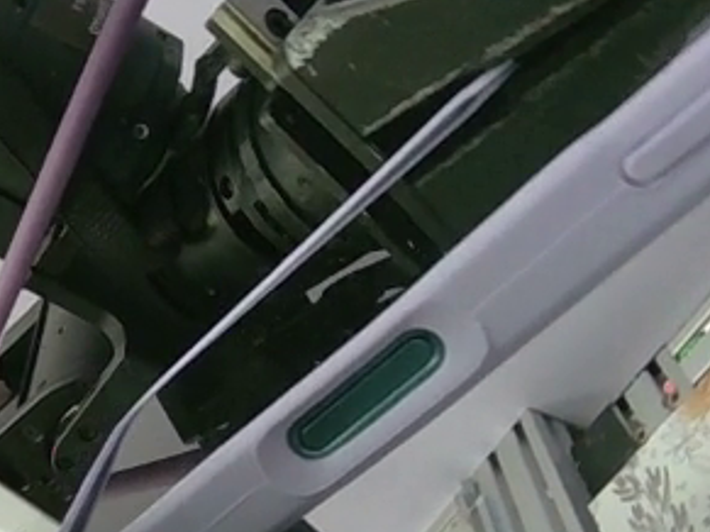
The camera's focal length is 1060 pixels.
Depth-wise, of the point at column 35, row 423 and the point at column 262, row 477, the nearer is the point at column 262, row 477.
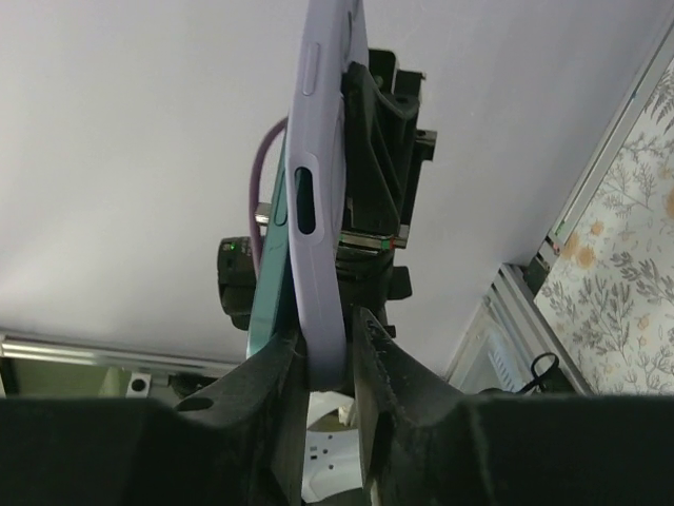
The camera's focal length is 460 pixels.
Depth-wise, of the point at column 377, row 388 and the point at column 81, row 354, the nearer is the point at column 377, row 388.
